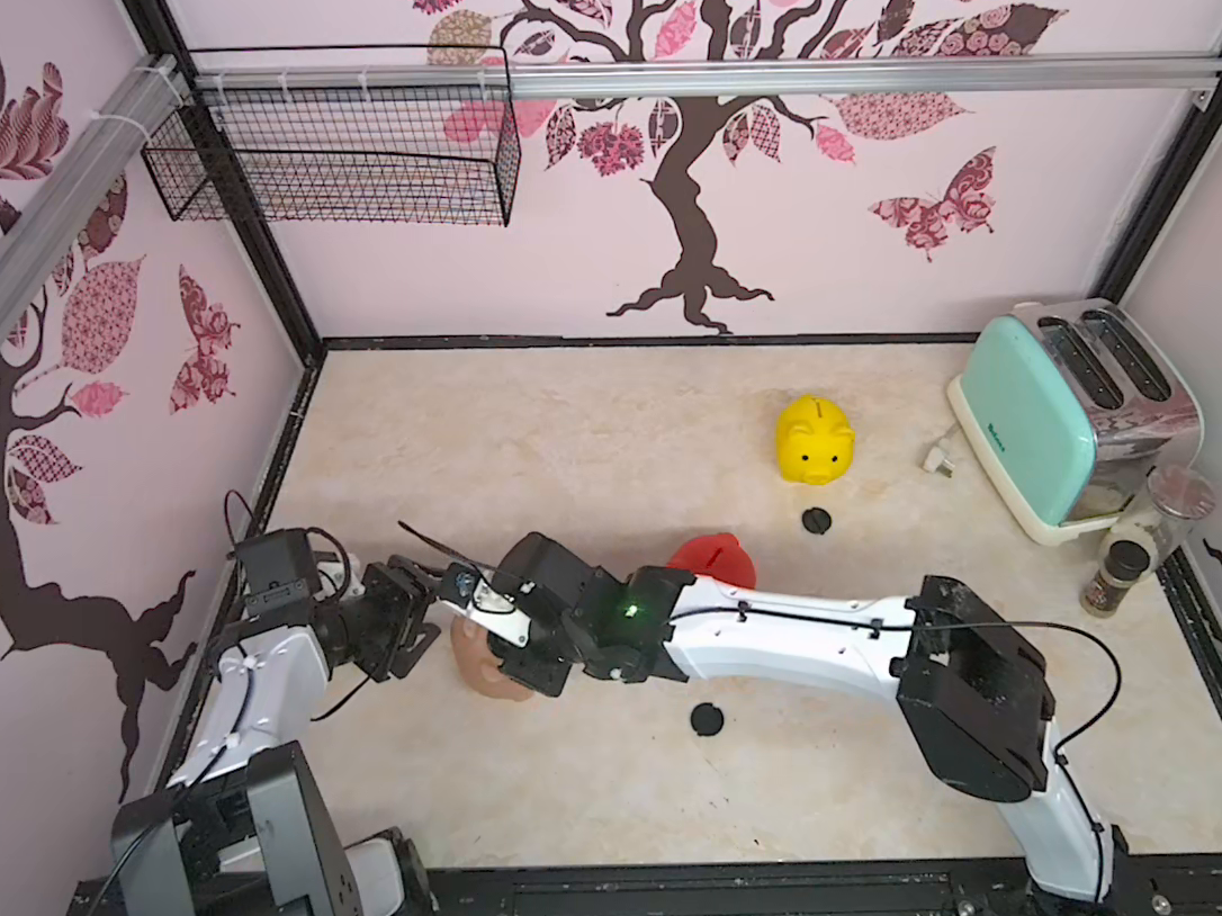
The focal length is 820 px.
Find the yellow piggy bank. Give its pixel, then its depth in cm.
(816, 446), 101.8 cm
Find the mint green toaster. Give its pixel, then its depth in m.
(1067, 413), 0.922 m
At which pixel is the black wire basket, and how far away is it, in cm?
(451, 163), 84.3 cm
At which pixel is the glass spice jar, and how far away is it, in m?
(1173, 499), 0.876 m
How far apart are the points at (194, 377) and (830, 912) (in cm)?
91.2
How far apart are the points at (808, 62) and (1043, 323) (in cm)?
42.5
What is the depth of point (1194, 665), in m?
0.917
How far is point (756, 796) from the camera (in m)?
0.827
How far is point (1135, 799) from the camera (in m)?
0.825
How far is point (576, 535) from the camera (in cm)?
102.0
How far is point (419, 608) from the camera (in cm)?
78.3
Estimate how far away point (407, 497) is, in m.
1.060
